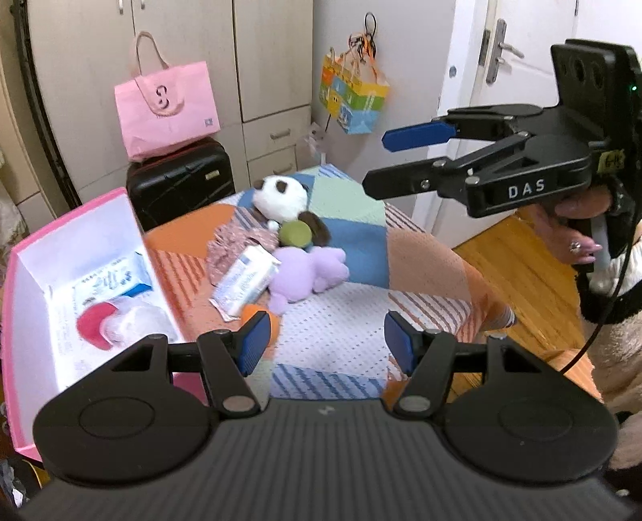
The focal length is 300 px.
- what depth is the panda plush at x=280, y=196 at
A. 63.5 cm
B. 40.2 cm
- B
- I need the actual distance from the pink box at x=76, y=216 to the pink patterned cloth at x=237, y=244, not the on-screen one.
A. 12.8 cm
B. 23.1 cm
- B
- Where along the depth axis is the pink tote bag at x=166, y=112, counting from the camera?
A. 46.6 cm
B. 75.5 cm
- B
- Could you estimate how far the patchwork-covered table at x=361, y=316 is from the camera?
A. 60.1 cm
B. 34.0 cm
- B
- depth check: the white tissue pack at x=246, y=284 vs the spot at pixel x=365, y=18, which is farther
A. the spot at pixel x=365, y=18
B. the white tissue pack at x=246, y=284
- A
